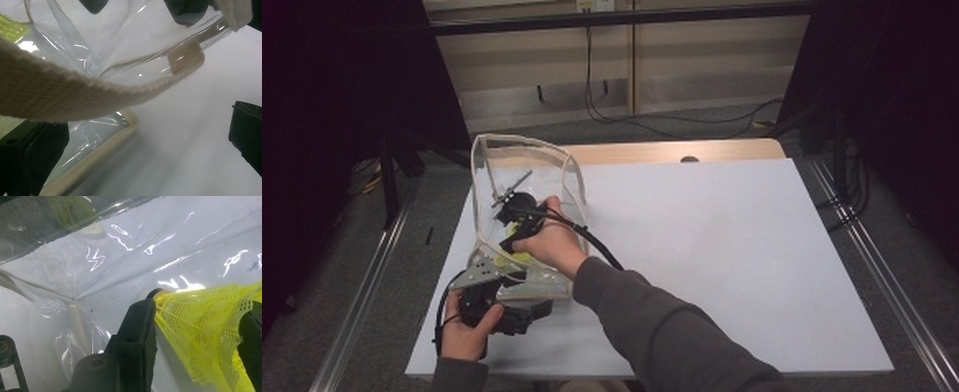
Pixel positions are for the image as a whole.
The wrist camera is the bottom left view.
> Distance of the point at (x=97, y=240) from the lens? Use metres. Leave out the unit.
0.256
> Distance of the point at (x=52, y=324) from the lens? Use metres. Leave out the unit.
0.227
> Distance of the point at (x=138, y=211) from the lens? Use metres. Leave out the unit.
0.263
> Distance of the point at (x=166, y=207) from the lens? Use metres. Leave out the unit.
0.257
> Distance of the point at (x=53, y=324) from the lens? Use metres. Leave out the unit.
0.226
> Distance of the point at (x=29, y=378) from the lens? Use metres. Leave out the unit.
0.211
